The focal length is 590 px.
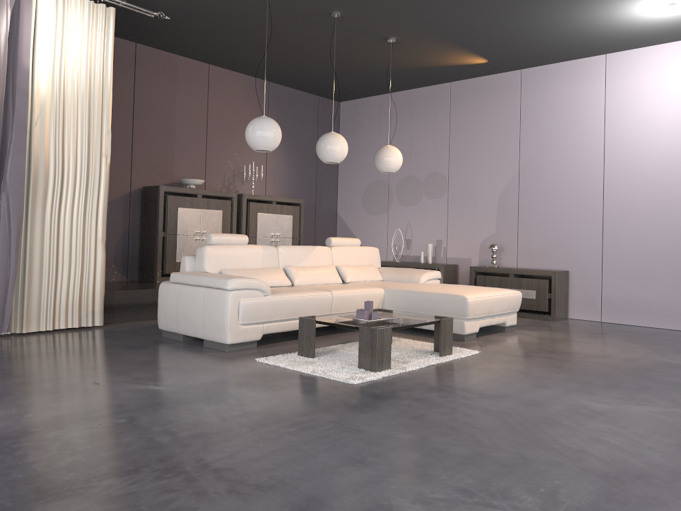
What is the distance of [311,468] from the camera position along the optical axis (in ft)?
7.01

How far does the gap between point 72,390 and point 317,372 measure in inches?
53.9

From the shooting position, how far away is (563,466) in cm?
222

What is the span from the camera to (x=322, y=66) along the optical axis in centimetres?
741

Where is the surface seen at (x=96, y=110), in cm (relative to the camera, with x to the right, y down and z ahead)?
(-214, -102, 515)

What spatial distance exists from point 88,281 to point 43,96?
1.59m

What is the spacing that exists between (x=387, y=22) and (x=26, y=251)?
389 centimetres

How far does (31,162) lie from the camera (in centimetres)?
474

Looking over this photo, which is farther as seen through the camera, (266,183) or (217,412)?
(266,183)

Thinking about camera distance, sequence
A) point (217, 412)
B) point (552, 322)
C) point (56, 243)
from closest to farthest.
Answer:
point (217, 412) < point (56, 243) < point (552, 322)

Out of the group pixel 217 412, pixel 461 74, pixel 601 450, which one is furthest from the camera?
pixel 461 74

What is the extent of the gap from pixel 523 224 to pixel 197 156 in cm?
410

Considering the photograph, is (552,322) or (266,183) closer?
(552,322)

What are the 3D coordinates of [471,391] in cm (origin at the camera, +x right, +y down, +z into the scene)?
(73, 93, 331)

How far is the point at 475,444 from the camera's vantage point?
8.01 ft

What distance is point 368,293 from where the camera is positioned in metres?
5.34

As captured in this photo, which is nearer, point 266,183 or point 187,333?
point 187,333

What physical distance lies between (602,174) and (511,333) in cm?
231

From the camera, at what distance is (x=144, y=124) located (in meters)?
6.77

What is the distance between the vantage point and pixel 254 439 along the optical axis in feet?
7.94

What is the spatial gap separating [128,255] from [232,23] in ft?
9.18

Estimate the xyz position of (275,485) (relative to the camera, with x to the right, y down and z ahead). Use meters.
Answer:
(-0.22, 0.87, 1.98)

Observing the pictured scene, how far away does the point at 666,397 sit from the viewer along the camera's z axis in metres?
3.30
